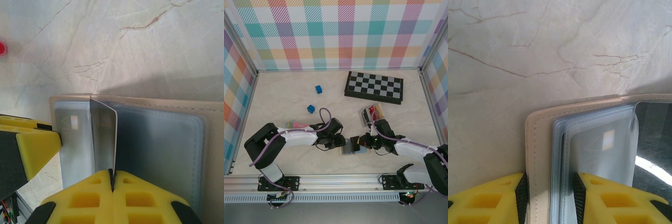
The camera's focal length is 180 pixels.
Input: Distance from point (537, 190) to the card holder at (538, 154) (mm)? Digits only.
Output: 21
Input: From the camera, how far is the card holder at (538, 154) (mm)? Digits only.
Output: 85
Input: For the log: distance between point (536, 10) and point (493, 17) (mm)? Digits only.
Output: 17
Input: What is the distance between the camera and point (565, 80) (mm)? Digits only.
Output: 85
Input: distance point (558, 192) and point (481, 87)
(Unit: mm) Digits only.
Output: 66
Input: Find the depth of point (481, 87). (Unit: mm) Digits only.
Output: 67
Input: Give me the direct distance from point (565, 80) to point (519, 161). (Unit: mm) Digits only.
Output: 44
